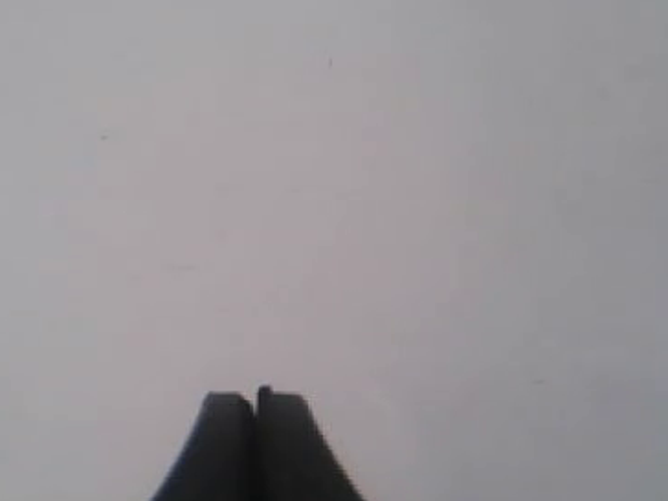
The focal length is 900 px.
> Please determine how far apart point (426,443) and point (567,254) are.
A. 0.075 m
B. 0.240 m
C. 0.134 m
A
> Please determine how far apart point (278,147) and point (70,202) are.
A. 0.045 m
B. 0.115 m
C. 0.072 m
C
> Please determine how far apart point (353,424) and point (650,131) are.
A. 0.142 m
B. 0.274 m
A
